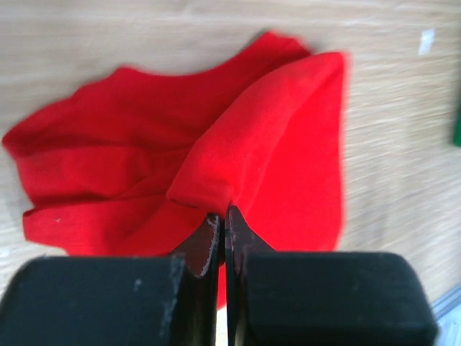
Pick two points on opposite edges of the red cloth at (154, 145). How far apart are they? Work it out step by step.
True span: about 28.6 cm
Edge pixels: (7, 149), (340, 140)
Span in the image = sqrt((340 - 7)^2 + (149 - 140)^2) = 333 px
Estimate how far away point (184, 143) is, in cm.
22.9
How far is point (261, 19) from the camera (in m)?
0.237
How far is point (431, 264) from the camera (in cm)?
54.0
